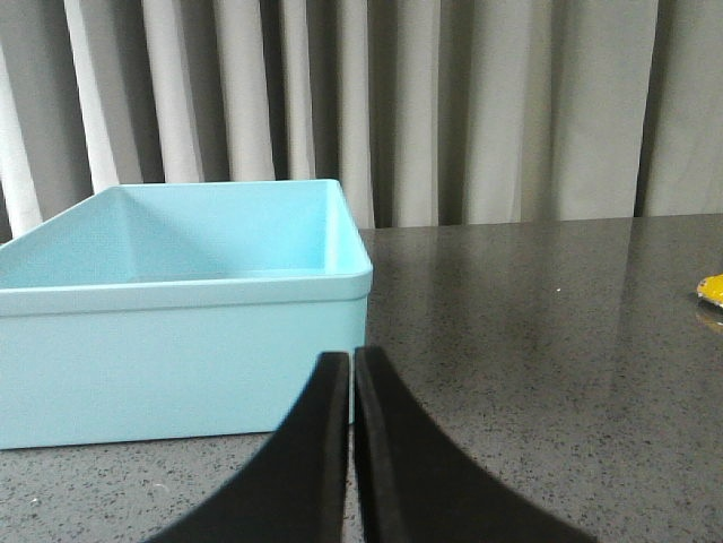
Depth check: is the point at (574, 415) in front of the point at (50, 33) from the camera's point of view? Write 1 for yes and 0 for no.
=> 1
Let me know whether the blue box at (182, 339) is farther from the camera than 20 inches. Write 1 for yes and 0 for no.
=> 0
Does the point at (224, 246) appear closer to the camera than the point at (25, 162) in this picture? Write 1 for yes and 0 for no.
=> 1
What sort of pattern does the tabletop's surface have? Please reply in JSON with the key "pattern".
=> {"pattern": "speckled"}
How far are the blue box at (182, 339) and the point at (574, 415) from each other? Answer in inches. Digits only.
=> 9.5
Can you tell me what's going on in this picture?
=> A light blue open-topped box sits on a dark speckled surface in front of pale hanging curtains, with a dark gripper reaching in from the bottom and a bit of something yellow at the right edge.
